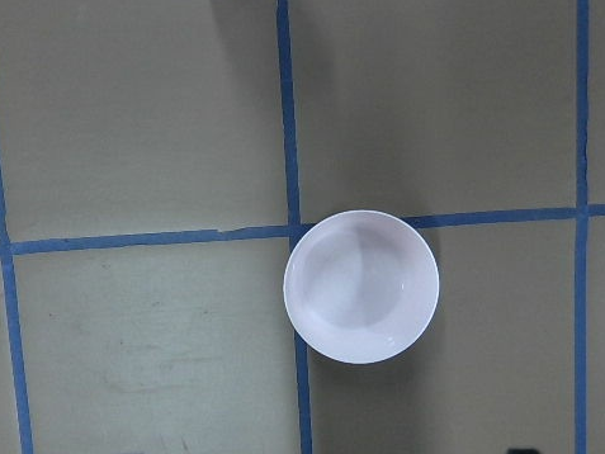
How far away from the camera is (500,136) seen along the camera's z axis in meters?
0.495

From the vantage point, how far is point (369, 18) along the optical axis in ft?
1.584

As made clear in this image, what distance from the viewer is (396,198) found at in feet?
1.620

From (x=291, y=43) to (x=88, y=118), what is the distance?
175 millimetres

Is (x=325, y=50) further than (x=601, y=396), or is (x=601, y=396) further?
(x=601, y=396)

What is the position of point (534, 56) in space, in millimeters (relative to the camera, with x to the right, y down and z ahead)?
(188, -138, 492)

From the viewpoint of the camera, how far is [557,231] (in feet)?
1.651

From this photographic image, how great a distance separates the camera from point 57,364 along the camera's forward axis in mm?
486

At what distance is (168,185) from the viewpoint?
482 millimetres

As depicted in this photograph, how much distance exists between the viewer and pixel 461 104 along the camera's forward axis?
1.613 feet

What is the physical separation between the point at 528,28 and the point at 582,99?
7.3 cm

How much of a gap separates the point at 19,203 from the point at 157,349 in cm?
16.6

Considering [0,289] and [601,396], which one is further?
[601,396]

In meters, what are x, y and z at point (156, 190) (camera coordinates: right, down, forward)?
(-0.120, -0.030, 0.482)

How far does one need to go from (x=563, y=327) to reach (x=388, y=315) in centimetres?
15.2

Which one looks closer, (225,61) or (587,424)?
(225,61)

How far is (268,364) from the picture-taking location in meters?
0.497

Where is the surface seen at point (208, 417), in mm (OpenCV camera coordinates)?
(-81, 165, 497)

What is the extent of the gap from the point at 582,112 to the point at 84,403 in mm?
483

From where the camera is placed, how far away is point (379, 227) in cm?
47.2

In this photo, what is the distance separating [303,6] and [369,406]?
33.7 cm
